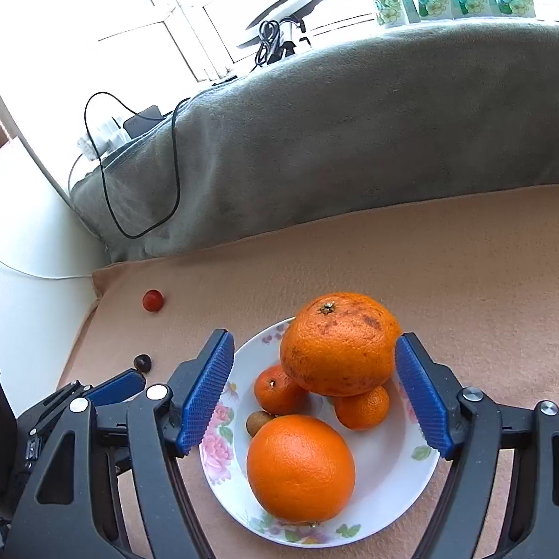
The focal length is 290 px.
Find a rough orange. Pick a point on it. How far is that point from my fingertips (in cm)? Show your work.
Where the fingertips would meet: pixel (314, 341), depth ≈ 12.9 cm
Rough orange: pixel (341, 343), depth ≈ 14.2 cm
Ahead = object depth - fingertip depth = 14.2 - 12.9 = 1.3 cm
Right of the fingertips ≈ 1.4 cm
Down from the fingertips ≈ 0.5 cm
Straight-line distance = sqrt(ahead^2 + right^2 + down^2) = sqrt(1.3^2 + 1.4^2 + 0.5^2) = 2.0 cm
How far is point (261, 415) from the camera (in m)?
0.191
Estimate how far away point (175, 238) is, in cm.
38.3
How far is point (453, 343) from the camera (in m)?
0.194
